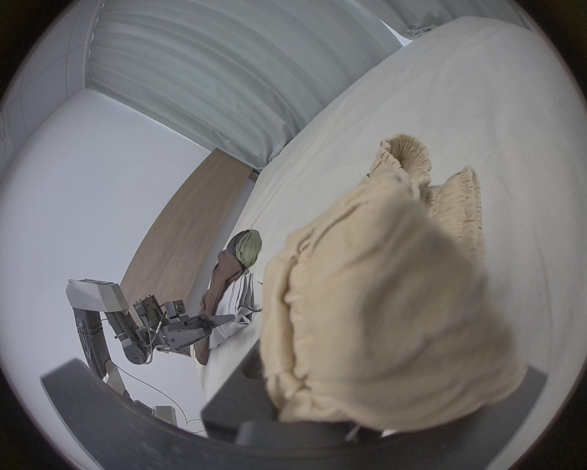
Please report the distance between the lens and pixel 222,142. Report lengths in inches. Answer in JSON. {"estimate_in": 46.5}
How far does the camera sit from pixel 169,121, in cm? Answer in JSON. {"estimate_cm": 95.7}
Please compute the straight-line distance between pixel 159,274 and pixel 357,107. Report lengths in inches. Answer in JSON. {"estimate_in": 47.4}
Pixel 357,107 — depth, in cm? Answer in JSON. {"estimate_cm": 41.0}
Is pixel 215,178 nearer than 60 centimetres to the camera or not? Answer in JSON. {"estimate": false}
